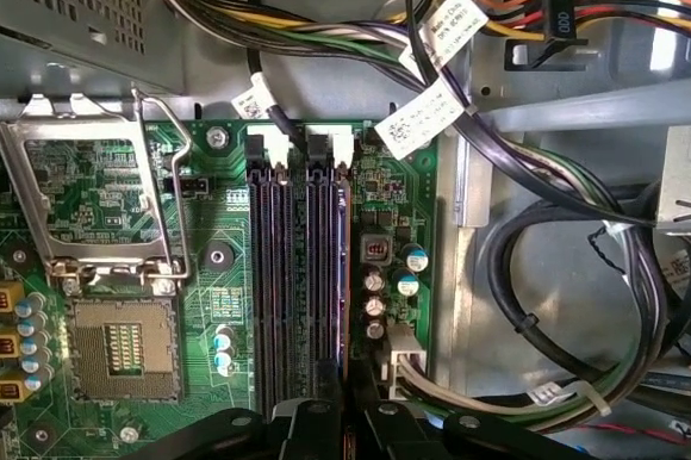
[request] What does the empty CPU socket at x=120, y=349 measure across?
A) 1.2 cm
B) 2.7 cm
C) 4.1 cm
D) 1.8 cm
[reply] C)
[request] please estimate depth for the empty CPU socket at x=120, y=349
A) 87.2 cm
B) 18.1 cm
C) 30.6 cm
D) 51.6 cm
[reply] B)
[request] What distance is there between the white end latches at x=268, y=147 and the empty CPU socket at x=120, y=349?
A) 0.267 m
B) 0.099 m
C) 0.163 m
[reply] B)
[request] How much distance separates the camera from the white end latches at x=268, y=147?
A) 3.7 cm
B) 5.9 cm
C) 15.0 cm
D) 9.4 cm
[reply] C)
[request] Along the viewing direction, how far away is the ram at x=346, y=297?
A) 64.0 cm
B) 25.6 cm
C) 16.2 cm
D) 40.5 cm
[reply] C)
